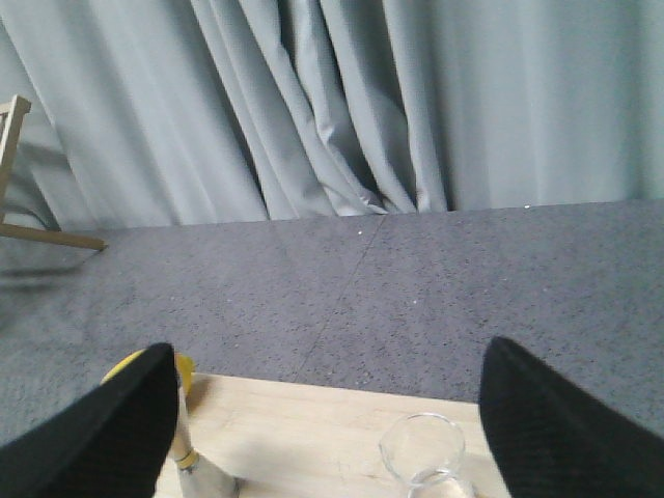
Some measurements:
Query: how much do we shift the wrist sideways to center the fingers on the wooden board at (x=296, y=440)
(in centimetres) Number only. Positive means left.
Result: 3
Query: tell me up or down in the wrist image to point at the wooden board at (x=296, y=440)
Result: down
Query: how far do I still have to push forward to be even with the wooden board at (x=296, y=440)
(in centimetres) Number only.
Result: 23
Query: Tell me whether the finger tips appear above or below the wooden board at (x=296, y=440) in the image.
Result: above
